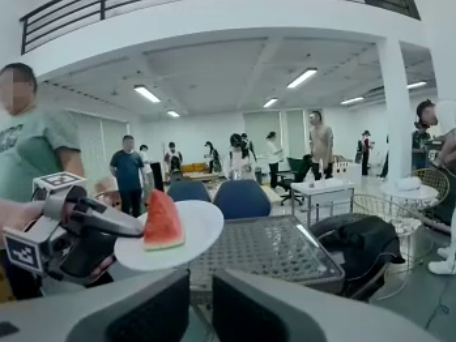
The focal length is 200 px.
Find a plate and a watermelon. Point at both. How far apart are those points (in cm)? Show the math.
Plate: pixel (201, 225), depth ≈ 26.7 cm
Watermelon: pixel (163, 218), depth ≈ 24.6 cm
Difference across the image ≈ 5.0 cm
Depth difference = 26.7 − 24.6 = 2.1 cm
Total distance = √(difference across the image² + depth difference²) = √(5.0² + 2.1²) = 5.4 cm
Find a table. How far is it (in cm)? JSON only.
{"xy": [269, 247], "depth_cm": 82.9}
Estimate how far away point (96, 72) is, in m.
2.890
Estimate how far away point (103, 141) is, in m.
4.935
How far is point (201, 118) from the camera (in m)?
5.684
